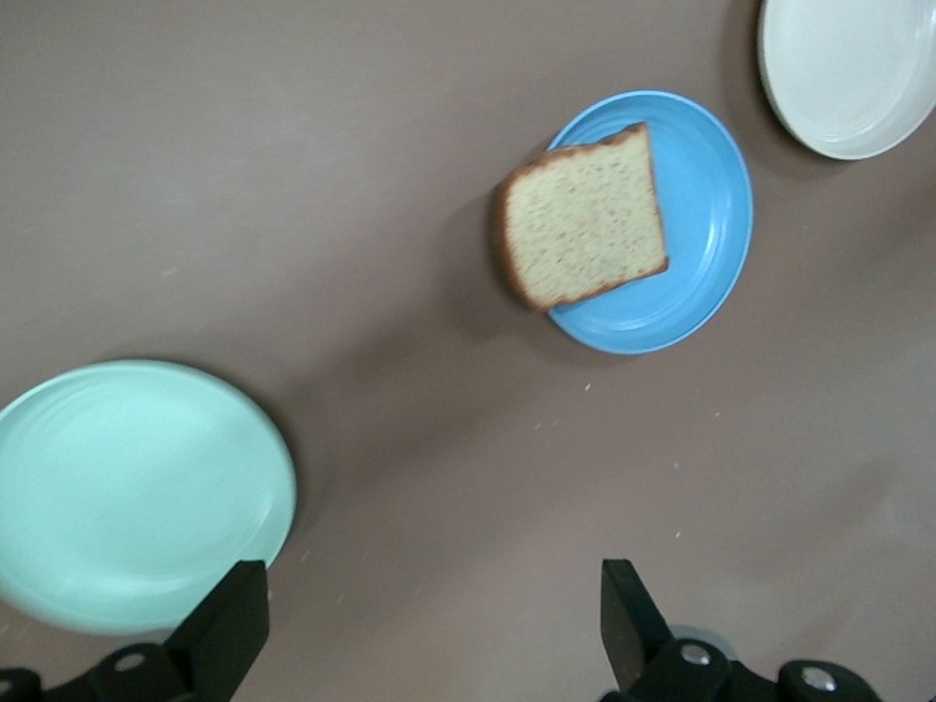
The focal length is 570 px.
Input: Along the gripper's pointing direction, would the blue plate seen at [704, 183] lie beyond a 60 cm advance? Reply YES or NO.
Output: NO
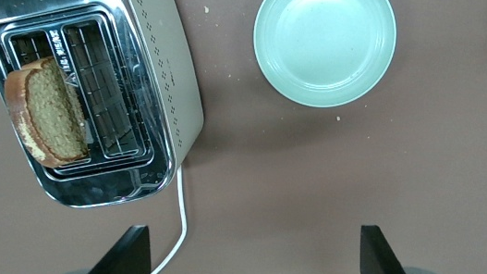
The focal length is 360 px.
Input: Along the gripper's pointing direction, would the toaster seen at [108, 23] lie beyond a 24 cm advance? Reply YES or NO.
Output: NO
